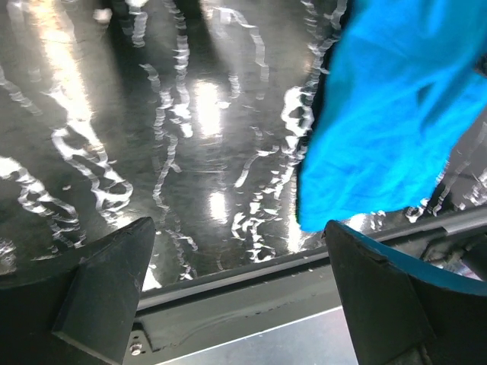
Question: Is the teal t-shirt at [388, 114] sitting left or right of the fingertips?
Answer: right

